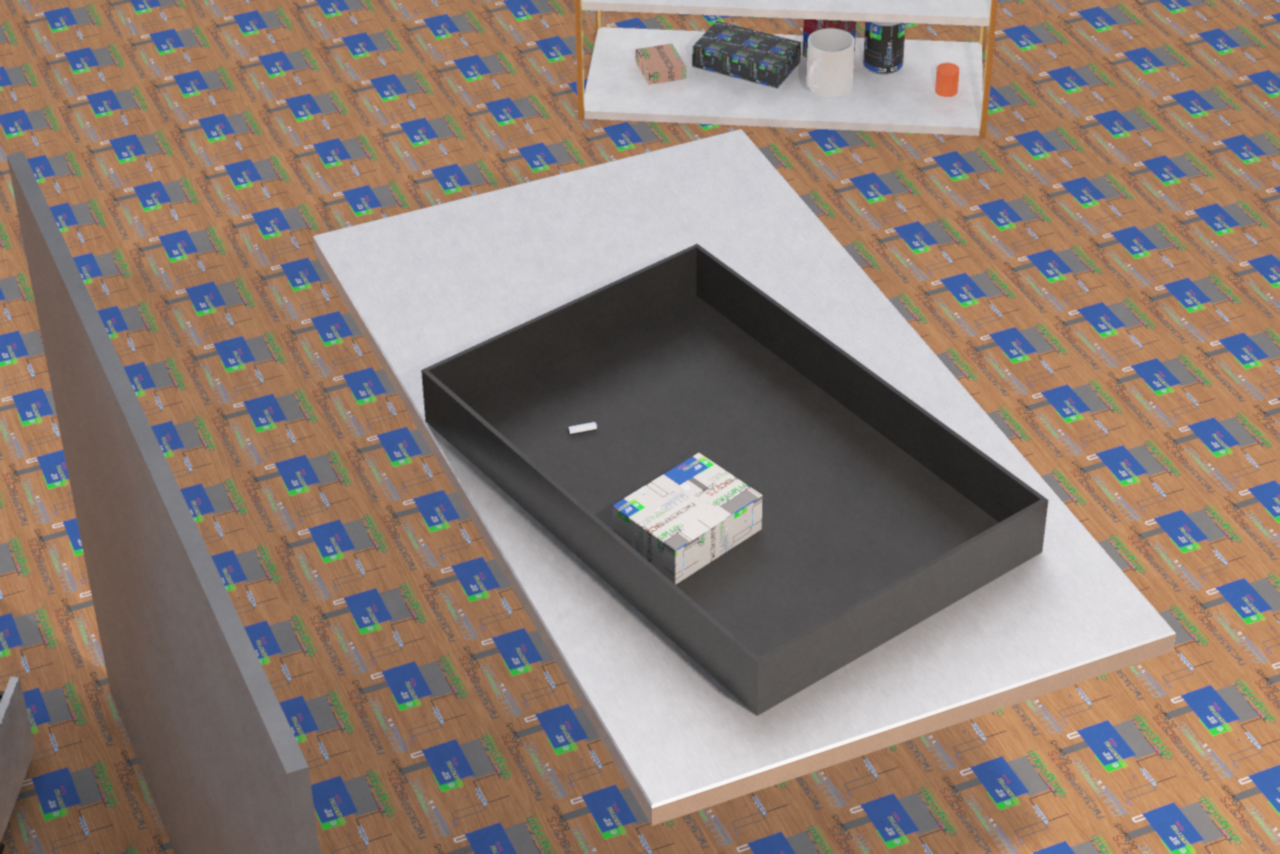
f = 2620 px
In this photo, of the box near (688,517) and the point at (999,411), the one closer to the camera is the box near (688,517).
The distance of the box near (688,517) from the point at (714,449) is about 0.18 m.
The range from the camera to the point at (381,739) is 3.55 m.
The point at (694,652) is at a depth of 2.70 m.
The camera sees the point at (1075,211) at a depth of 4.51 m.
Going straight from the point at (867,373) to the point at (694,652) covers 0.44 m.
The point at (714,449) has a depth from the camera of 2.97 m.
